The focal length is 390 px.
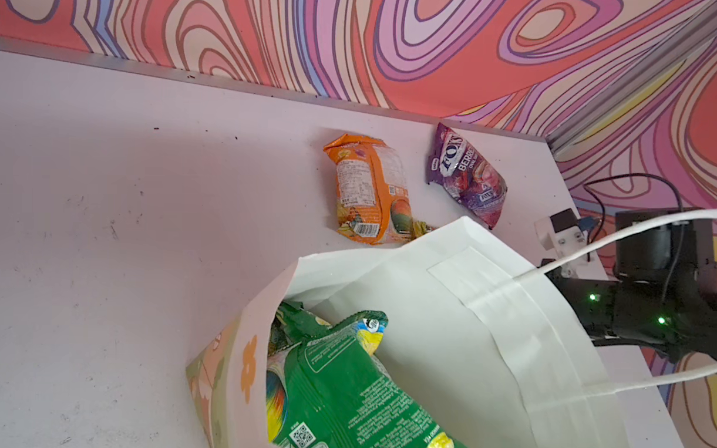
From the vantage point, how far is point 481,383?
289 millimetres

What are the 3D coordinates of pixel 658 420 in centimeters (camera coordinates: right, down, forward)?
(46.9, 29.3, 65.4)

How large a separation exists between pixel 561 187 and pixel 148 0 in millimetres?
764

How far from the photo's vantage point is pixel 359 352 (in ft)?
0.789

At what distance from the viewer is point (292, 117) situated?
577mm

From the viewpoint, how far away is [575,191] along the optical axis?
0.903m

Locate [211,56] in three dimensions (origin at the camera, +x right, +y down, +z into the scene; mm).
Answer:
(-204, -212, 541)

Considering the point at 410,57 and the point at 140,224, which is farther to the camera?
the point at 410,57

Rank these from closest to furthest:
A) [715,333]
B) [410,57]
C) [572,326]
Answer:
[572,326]
[715,333]
[410,57]

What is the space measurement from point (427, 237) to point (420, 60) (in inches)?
18.61

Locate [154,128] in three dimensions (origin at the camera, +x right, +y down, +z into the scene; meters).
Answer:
(-0.246, -0.107, 0.461)

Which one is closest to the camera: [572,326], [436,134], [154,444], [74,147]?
[572,326]

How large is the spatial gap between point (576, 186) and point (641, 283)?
0.519 m

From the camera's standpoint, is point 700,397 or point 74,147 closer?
point 74,147

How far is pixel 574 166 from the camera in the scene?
2.986 feet

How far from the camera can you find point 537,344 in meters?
0.270

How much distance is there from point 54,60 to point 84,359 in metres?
0.342

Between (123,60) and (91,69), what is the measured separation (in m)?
0.048

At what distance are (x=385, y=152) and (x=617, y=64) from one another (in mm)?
507

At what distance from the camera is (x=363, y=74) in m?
0.643

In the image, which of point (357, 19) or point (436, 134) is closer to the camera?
point (357, 19)

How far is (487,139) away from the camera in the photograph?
2.586 ft

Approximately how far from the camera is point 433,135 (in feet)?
2.343
